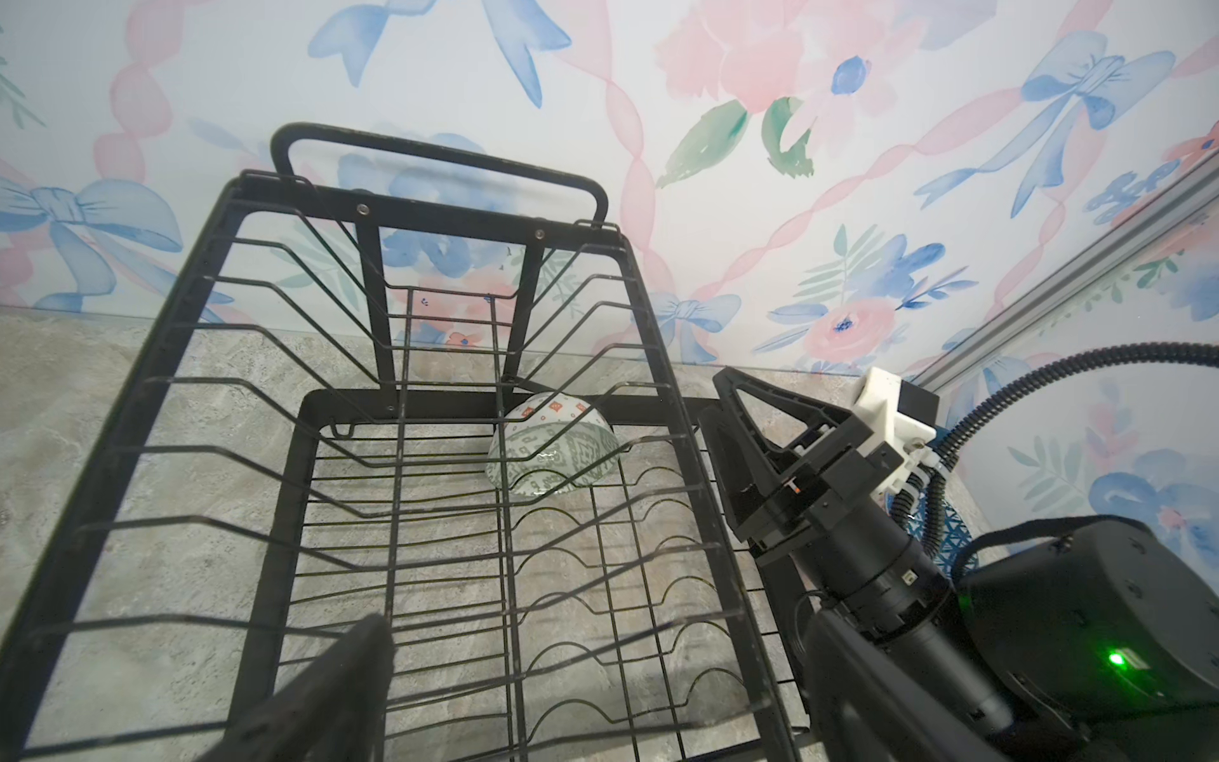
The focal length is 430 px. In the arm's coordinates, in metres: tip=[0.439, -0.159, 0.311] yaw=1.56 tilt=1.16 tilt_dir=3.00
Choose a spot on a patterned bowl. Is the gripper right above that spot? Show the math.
Patterned bowl: pixel (548, 419)
Where the gripper would land: (481, 722)
Offset right in the picture ≈ 0.013 m
Offset up in the picture ≈ 0.175 m
Picture right, in the arm's axes = (cos(yaw), sin(yaw)) = (cos(1.56), sin(1.56)) = (0.011, 1.000)
Picture up, in the arm's axes = (-sin(yaw), cos(yaw)) = (-1.000, 0.011)
Move = offset right × picture right + offset up × picture up = 0.013 × (0.011, 1.000) + 0.175 × (-1.000, 0.011) = (-0.175, 0.015) m
Goal = tip + move = (0.439, -0.159) + (-0.175, 0.015) = (0.264, -0.144) m
Length of the move = √((-0.175)² + 0.015²) = 0.176 m
Lined up (within 0.02 m)? 0.176 ≥ 0.02, so no
